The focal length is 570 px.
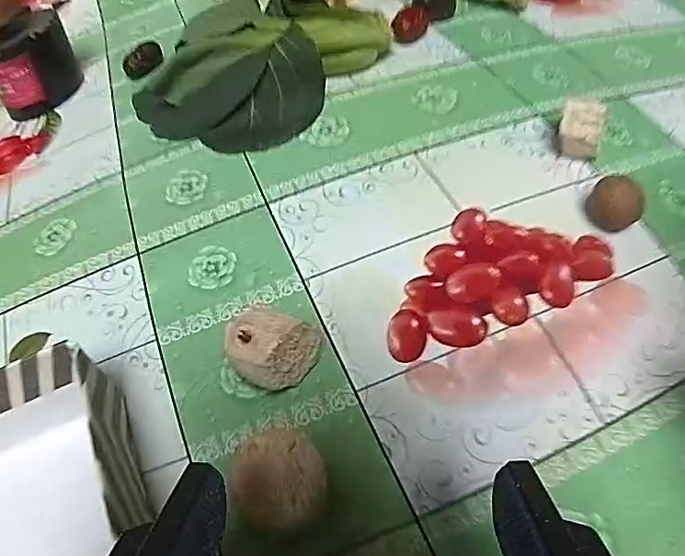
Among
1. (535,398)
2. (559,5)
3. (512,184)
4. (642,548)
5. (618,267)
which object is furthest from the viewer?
(559,5)

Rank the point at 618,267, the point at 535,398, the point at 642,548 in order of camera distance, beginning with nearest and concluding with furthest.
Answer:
the point at 642,548 < the point at 535,398 < the point at 618,267

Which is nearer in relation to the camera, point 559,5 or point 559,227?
point 559,227

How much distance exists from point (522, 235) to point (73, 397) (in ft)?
0.571

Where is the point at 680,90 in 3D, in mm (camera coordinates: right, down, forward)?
(191, -111, 270)

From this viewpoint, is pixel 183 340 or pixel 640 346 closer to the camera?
pixel 640 346

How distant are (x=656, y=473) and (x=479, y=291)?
89mm

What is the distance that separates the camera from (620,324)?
0.605 feet

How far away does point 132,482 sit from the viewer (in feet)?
0.507

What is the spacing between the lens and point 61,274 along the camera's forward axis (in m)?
0.228

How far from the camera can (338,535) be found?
0.503ft

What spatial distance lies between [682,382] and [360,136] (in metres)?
0.173

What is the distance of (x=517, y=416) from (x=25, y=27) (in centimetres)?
34.1

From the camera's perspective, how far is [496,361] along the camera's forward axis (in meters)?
0.182

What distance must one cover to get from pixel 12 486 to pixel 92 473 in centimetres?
3.5

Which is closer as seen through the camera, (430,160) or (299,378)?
(299,378)

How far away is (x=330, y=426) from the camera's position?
0.573 feet

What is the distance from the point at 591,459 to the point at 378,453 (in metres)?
0.067

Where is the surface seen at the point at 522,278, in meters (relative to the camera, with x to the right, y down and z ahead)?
(0.066, -0.001, 0.200)

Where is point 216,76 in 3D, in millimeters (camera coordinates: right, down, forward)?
(-63, -102, 268)

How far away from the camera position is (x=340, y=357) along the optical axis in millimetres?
190

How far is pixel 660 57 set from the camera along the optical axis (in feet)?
0.956

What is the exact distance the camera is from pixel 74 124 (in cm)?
30.1
